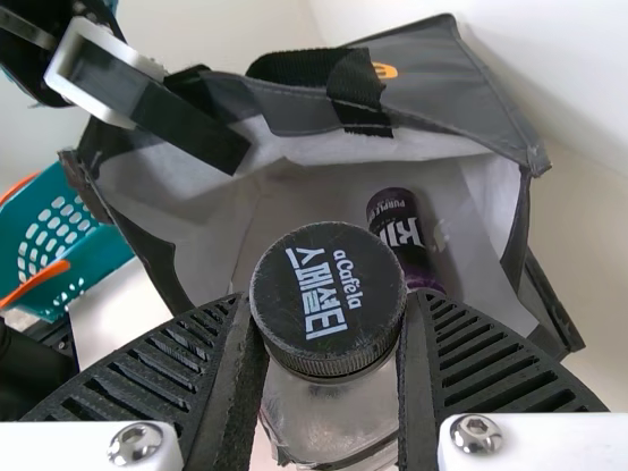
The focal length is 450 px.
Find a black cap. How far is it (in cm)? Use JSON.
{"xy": [329, 286], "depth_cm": 10.7}
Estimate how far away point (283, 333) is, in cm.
10.1
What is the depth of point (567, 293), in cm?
40.1
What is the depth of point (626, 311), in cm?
37.7
